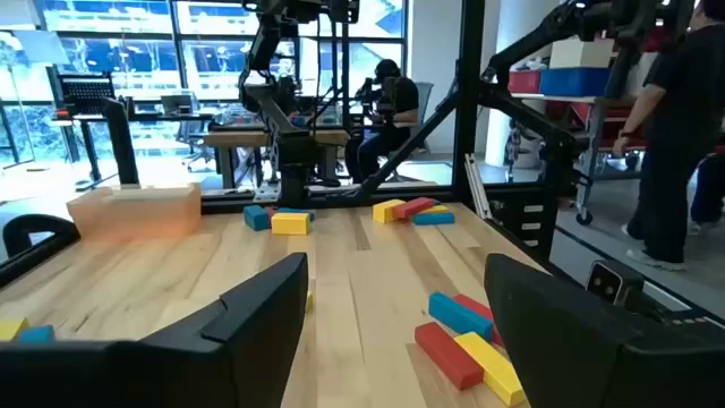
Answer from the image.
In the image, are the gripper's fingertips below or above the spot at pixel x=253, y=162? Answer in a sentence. The gripper's fingertips appear below the spot at pixel x=253, y=162 in the image.
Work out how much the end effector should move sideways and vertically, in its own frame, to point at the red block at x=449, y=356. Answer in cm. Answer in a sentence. You'd move 6 cm to the right and 18 cm down.
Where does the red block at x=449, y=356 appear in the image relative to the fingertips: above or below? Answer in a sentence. The red block at x=449, y=356 appears below the fingertips in the image.
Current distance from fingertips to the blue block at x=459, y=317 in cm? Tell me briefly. Roughly 29 cm.
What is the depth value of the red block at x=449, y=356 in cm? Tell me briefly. 32 cm.
